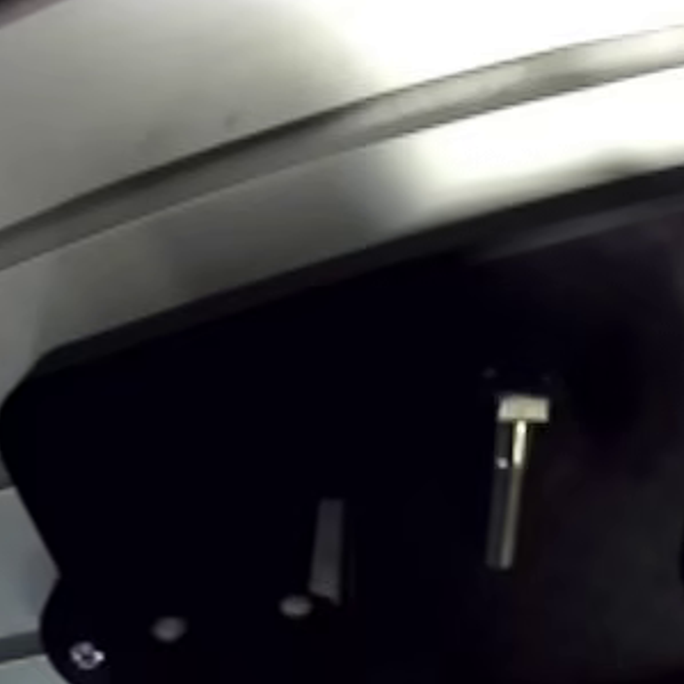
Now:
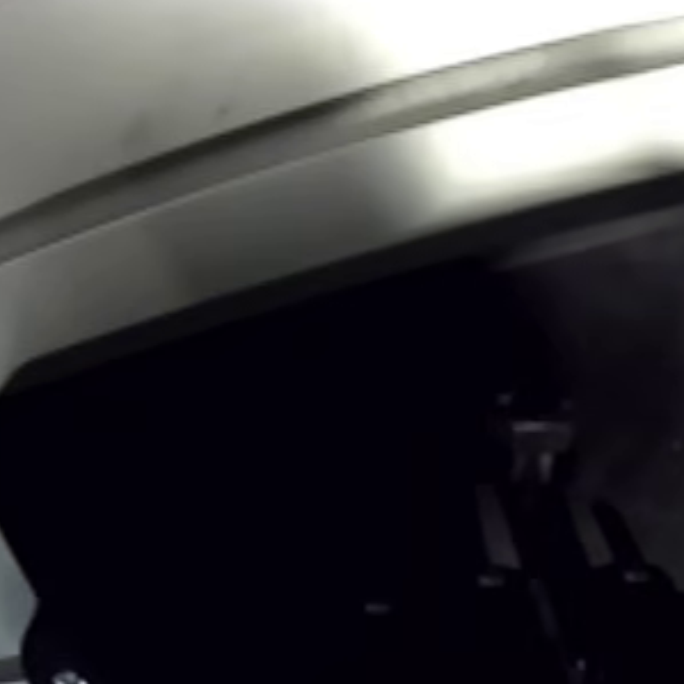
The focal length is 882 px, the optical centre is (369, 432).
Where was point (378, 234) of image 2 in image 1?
[365, 233]
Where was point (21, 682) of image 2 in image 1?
[38, 656]
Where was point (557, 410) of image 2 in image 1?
[538, 383]
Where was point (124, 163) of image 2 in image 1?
[140, 168]
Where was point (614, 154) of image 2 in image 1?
[586, 157]
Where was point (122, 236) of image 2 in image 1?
[138, 235]
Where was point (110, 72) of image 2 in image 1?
[128, 85]
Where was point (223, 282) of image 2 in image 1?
[230, 277]
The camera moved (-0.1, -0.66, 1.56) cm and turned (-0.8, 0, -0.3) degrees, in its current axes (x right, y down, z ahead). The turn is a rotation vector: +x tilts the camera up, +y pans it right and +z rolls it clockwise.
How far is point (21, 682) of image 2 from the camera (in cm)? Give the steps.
In image 1: (38, 656)
Lens distortion: too large to triangulate
Depth by eye ≈ 21.0 cm
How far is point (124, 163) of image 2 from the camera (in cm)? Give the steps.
In image 1: (140, 168)
Lens distortion: too large to triangulate
Depth by eye ≈ 15.3 cm
